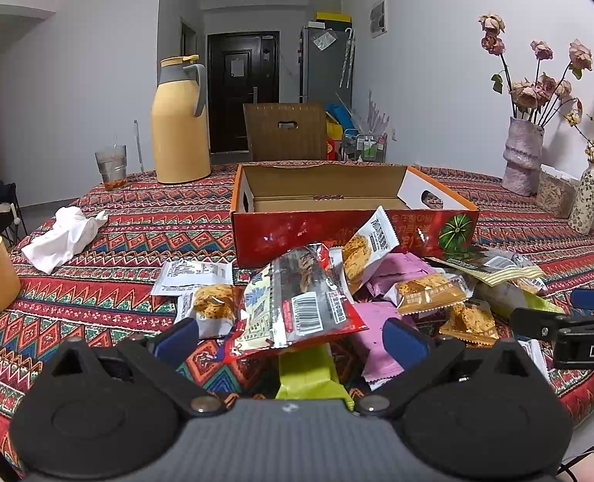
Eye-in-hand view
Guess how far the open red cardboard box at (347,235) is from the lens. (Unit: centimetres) About 32 centimeters
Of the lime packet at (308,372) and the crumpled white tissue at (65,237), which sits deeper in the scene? The crumpled white tissue
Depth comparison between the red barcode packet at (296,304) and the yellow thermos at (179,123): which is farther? The yellow thermos
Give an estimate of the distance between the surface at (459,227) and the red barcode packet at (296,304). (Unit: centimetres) About 27 centimeters
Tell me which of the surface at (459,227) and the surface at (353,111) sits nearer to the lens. The surface at (459,227)
